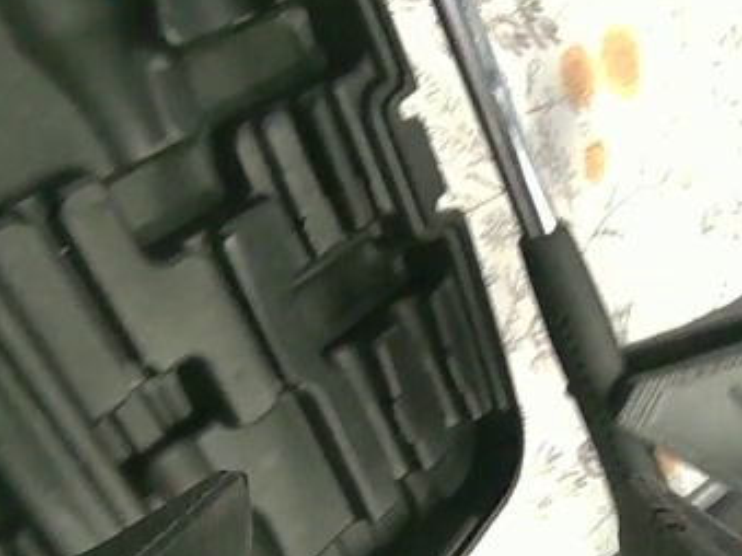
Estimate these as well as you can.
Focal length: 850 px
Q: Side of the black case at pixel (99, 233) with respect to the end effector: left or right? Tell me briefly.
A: From what I can see, left.
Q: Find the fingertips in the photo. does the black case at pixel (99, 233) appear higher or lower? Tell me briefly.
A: In the photo, the black case at pixel (99, 233) appears higher than the fingertips.
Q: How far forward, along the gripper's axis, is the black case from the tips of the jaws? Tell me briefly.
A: Around 3.0 in forward.
